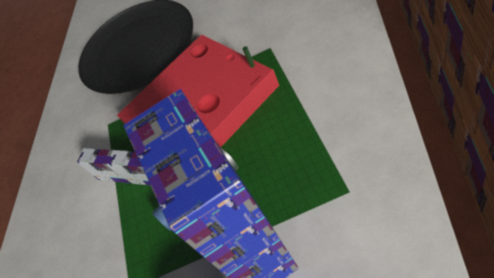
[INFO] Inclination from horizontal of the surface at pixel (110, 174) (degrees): 90
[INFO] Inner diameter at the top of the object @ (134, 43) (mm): 208
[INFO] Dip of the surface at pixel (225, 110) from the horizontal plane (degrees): 0
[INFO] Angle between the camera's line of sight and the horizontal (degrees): 52
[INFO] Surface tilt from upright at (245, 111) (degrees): 0
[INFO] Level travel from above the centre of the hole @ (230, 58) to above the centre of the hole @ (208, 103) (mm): 79
